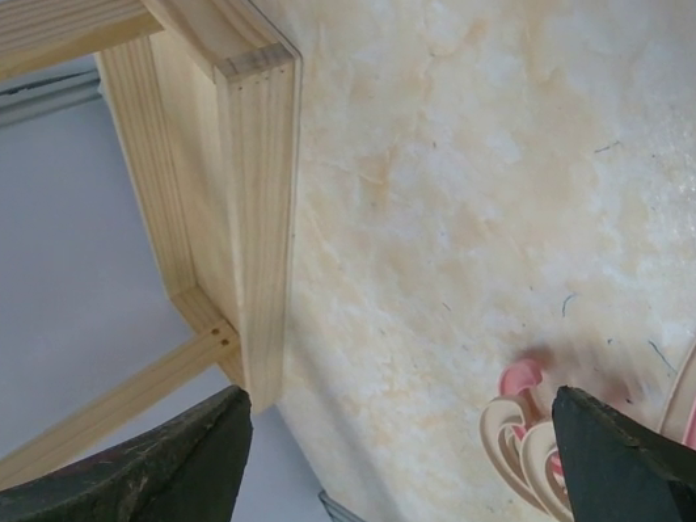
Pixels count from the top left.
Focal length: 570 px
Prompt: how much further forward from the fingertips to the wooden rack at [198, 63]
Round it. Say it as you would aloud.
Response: twenty-six centimetres

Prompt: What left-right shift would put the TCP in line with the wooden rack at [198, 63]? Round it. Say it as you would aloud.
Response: thirteen centimetres to the left

